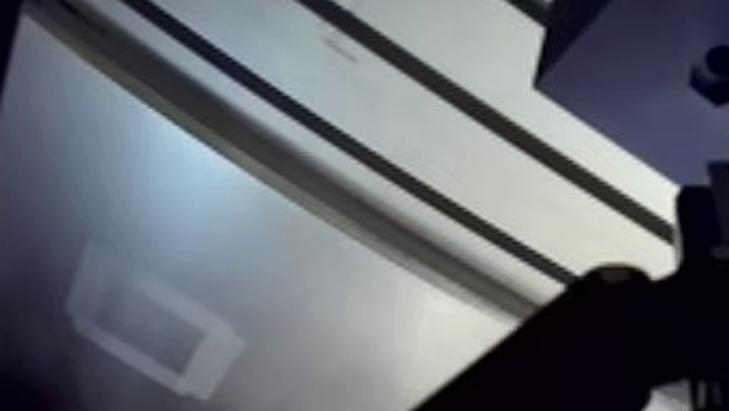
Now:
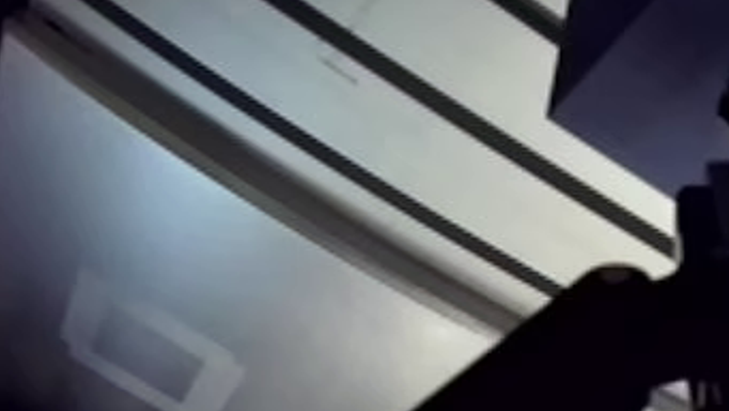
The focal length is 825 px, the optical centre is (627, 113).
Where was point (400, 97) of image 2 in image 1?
[398, 75]
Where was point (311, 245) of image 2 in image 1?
[310, 217]
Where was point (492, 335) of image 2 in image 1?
[484, 309]
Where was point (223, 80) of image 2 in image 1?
[230, 59]
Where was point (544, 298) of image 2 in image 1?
[531, 270]
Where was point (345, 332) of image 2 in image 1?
[341, 303]
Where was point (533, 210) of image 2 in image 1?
[521, 184]
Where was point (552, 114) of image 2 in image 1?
[537, 86]
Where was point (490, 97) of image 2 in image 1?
[482, 76]
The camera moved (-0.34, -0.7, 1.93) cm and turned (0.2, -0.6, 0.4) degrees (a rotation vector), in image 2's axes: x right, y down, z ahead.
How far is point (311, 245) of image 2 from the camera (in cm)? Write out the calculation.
In image 1: (310, 217)
Lens distortion: too large to triangulate
Estimated depth ≈ 31.1 cm
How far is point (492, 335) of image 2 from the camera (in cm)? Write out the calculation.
In image 1: (484, 309)
Lens distortion: too large to triangulate
Estimated depth ≈ 33.9 cm
